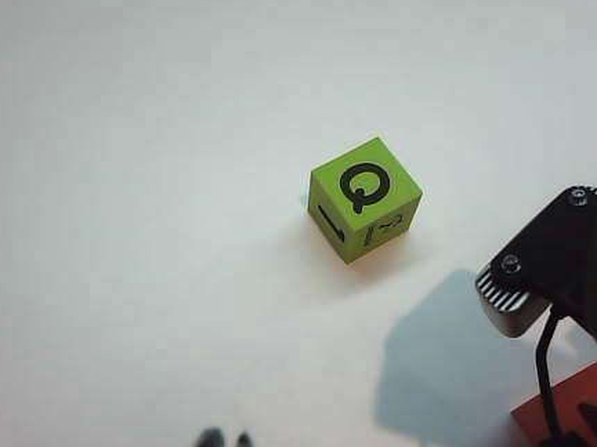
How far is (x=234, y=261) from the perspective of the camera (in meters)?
0.424

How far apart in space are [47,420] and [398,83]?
0.345 meters

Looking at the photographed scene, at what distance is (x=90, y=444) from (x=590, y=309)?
297mm

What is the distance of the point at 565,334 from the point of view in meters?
0.403

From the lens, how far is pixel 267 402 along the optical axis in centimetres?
38.1

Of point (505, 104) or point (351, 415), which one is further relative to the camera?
point (505, 104)

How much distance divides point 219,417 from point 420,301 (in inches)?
5.78

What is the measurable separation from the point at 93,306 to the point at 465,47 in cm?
35.1

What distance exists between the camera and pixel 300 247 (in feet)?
1.406

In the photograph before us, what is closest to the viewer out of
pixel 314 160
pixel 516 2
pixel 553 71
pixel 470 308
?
pixel 470 308

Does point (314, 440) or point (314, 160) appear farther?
point (314, 160)

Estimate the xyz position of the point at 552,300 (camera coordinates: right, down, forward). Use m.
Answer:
(0.098, 0.029, 0.245)

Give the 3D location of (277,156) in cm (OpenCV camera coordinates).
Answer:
(-1.6, -5.0, 46.3)

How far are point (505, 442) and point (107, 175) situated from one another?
0.316 meters

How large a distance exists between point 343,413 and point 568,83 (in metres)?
0.315

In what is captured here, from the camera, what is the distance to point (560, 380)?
0.389 m

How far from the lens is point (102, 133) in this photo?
471 millimetres

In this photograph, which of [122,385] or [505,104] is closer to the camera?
[122,385]

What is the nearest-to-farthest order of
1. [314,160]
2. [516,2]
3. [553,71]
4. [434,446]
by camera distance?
[434,446] < [314,160] < [553,71] < [516,2]

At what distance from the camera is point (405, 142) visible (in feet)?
1.543

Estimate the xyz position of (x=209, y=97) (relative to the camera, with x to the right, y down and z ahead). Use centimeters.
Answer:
(-7.0, -9.9, 48.8)

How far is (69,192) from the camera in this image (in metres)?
0.447

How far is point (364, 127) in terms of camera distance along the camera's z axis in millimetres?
476
